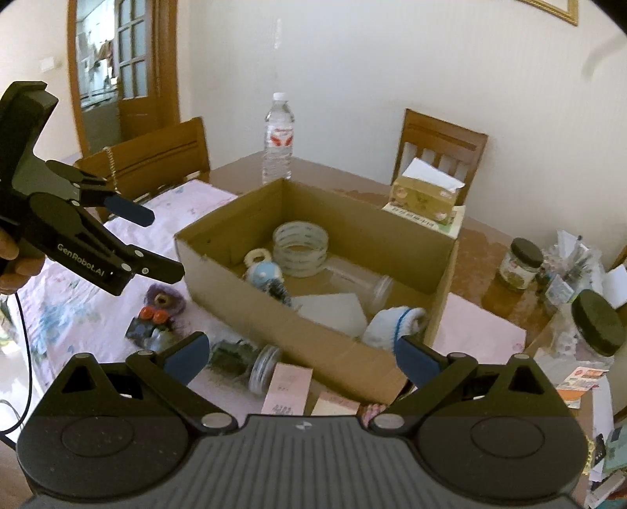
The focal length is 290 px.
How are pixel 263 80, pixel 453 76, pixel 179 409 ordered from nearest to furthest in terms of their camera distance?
pixel 179 409
pixel 453 76
pixel 263 80

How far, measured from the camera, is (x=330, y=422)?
0.174ft

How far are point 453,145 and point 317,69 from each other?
76.7 cm

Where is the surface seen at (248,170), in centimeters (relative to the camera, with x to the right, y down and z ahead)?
(-14.5, -25.6, 72.8)

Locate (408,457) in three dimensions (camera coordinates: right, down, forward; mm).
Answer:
(19, 34, 42)

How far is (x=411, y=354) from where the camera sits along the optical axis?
0.11 meters

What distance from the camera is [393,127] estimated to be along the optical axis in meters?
1.20

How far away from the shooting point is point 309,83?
1.29 meters

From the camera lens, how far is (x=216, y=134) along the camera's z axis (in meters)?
1.82

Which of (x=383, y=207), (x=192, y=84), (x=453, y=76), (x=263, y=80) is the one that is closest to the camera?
(x=383, y=207)

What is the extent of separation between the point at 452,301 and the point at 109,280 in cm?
43.0

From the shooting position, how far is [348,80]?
3.883ft

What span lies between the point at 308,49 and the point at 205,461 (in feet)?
5.30

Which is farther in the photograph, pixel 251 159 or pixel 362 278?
pixel 251 159

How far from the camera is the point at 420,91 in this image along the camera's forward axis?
1.03 m

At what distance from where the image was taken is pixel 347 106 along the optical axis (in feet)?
4.15

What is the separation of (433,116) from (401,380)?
1245 millimetres

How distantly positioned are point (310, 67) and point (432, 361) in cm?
156.1

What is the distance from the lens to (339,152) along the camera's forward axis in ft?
4.70

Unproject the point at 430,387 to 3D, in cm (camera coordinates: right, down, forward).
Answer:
(3.3, 3.1, 6.7)

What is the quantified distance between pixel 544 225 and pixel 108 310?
5.039 feet

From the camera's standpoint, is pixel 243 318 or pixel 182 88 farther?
pixel 182 88

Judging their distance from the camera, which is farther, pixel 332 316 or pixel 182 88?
pixel 182 88
